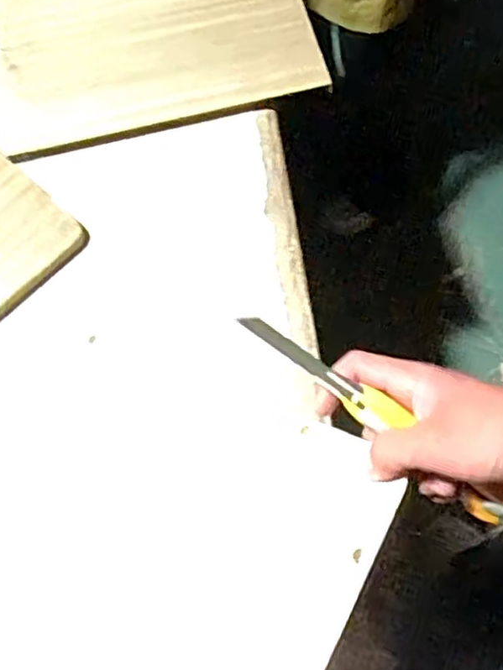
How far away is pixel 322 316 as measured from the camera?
163.7cm

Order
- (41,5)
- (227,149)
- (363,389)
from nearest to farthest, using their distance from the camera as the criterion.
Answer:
(363,389) < (227,149) < (41,5)

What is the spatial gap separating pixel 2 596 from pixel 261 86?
538 mm

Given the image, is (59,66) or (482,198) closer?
(59,66)

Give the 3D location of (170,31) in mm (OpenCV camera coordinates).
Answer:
(-93, -349, 721)

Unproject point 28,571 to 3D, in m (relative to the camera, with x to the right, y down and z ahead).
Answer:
(-0.176, 0.187, 0.523)

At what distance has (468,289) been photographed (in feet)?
5.152

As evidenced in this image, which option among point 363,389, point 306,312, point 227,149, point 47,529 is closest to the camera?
point 363,389

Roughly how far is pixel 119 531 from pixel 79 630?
0.075m

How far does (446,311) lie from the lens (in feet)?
5.127

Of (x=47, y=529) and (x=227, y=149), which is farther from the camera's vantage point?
(x=227, y=149)

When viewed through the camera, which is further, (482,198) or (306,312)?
(482,198)

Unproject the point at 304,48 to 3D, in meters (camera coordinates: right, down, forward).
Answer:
(0.059, -0.318, 0.690)

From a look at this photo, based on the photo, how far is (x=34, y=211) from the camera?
2.113 feet

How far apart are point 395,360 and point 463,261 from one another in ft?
4.151

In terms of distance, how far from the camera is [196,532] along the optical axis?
1.760 ft

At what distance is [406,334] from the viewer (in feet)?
5.302

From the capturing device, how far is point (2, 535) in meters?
0.537

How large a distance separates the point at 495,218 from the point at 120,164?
1.179m

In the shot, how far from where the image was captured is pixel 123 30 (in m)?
0.728

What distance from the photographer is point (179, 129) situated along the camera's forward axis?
67.4 cm

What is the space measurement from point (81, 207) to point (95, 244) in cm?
4.5

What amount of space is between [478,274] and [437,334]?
0.179m
